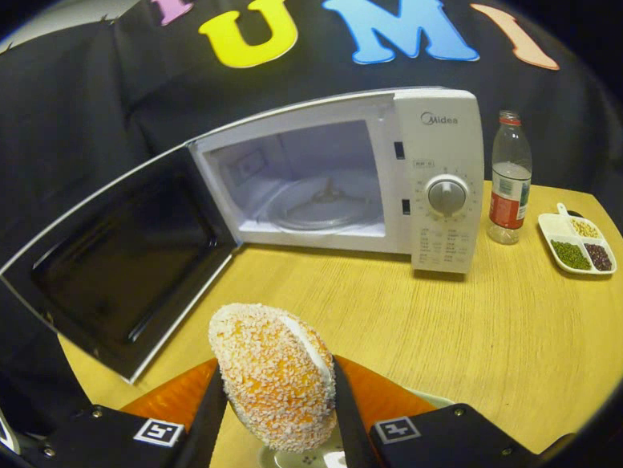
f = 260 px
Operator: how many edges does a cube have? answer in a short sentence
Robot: a cube has 12 edges.
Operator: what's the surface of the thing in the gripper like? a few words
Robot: rough, covered in pale crumbs
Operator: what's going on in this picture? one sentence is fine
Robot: a gripper is holding an orange and white bun-like item in front of a white microwave on a wooden table, with a bottle and a small divided dish off to the right.
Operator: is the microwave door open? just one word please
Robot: yes
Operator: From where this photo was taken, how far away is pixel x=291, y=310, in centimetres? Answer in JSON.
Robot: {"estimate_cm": 30.8}
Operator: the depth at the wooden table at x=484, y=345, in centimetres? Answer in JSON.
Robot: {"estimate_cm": 20.4}
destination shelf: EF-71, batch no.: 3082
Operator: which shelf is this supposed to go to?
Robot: it should go to shelf EF-71.
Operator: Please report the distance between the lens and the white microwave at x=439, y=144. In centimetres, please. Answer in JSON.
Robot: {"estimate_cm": 20.4}
